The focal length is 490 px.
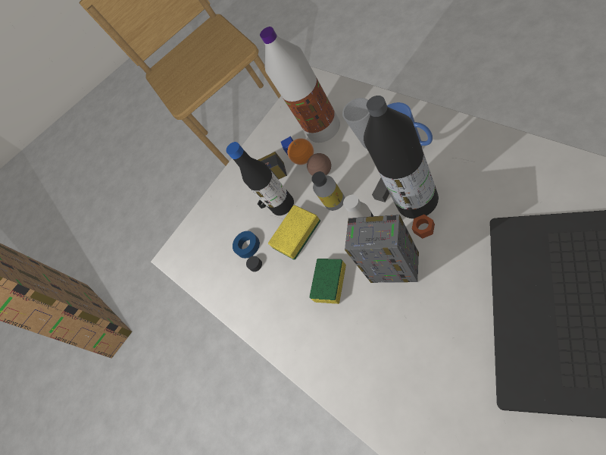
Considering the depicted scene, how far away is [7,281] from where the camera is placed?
1667 mm

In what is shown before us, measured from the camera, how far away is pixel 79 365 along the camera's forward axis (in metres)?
2.20

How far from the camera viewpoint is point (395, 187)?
0.92 metres

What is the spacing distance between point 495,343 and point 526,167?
0.36 meters

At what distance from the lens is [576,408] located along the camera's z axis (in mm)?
745

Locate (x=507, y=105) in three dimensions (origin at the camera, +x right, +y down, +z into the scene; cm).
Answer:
(80.0, -47.7, 192.9)

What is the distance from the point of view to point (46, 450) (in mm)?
2065

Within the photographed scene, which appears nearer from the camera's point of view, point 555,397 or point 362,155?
point 555,397

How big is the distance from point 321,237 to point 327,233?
0.02 m

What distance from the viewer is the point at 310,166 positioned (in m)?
1.12

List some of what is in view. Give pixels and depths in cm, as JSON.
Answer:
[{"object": "bottle", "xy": [299, 87], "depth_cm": 105.5}, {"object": "box", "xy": [382, 249], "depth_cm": 83.4}]

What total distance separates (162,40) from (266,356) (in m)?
1.67

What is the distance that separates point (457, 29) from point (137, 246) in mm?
1793

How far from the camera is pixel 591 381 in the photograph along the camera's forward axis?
75.2 centimetres

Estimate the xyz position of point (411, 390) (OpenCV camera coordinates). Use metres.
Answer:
(0.190, 0.284, 0.863)

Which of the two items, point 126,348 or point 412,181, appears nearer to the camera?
point 412,181

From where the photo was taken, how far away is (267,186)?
106.1 centimetres
